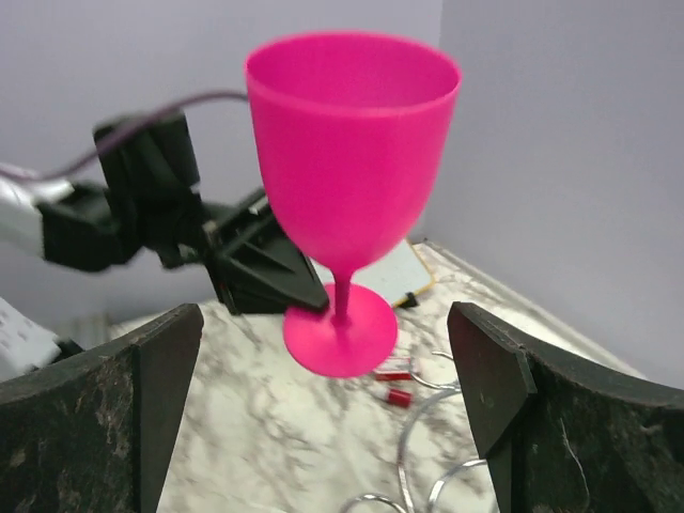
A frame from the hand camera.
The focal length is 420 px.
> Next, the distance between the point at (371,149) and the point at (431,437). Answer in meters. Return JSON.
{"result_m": 0.513}
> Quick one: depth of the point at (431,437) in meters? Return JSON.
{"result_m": 0.560}
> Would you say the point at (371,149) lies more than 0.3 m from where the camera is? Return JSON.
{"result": false}
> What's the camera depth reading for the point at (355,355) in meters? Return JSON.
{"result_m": 0.251}
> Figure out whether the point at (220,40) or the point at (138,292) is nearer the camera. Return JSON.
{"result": "point at (220,40)"}
